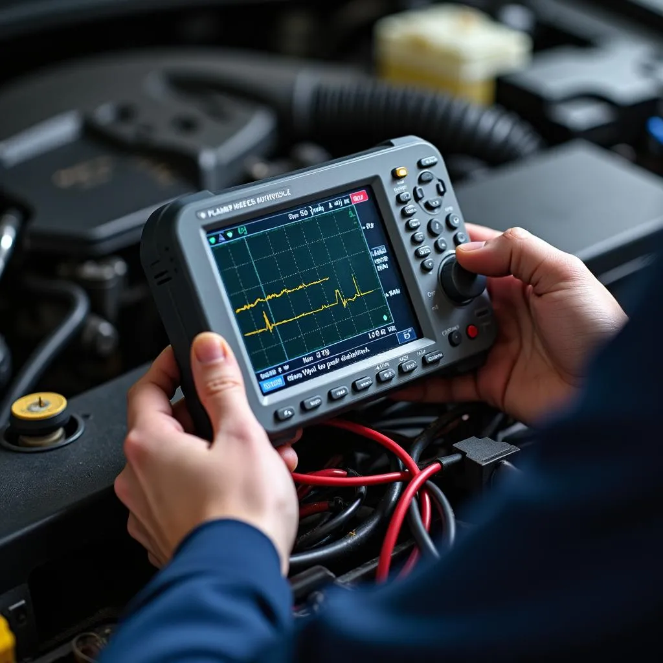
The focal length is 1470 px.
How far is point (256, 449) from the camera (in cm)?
95.1
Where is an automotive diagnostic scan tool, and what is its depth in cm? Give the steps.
Pixel: (322, 282)
Edge pixels: (155, 296), (483, 277)
Size in the image = √((483 - 155)² + (296 - 277)²) = 329 px
Actual size ≈ 24.2 cm
Distance from the camera = focal length · actual size / size in the image = 1470 · 24.2 / 329 = 108.1 cm
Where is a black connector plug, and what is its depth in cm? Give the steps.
Pixel: (482, 460)
Edge pixels: (463, 478), (505, 442)
Size in the image = √((505 - 463)² + (478 - 442)²) = 55 px
Actual size ≈ 4.1 cm
Distance from the camera = focal length · actual size / size in the image = 1470 · 4.1 / 55 = 109.6 cm
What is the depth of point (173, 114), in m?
1.58
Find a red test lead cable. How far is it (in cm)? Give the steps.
Pixel: (401, 518)
Edge pixels: (377, 579), (434, 463)
Size in the image = √((434 - 377)² + (579 - 463)²) = 129 px
Actual size ≈ 8.9 cm
Distance from the camera = focal length · actual size / size in the image = 1470 · 8.9 / 129 = 101.4 cm
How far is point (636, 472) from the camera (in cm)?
75.4
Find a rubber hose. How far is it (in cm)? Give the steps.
Pixel: (417, 118)
Edge pixels: (307, 100), (542, 142)
Size in the image = √((542 - 307)² + (142 - 100)²) = 239 px
Actual size ≈ 26.3 cm
Distance from the camera = focal length · actual size / size in the image = 1470 · 26.3 / 239 = 161.8 cm
